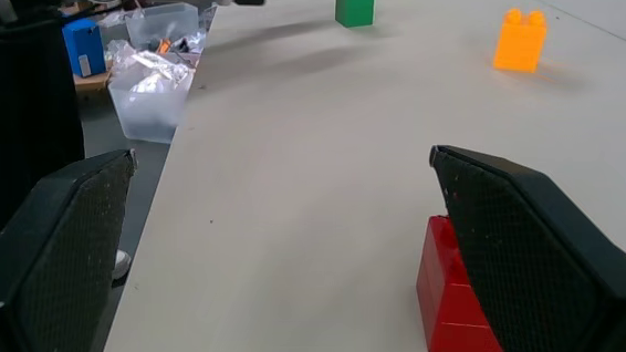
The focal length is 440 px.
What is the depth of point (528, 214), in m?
0.069
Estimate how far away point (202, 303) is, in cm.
18.0
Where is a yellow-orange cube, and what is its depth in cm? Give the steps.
Position in the image: (523, 34)
Edges: (514, 70), (528, 16)
Apparent size = √((528 − 514)² + (70 − 16)²) = 56 px
True size ≈ 4.5 cm
Depth = focal length × true size / apparent size = 440 × 4.5 / 56 = 35.4 cm
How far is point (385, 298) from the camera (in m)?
0.175
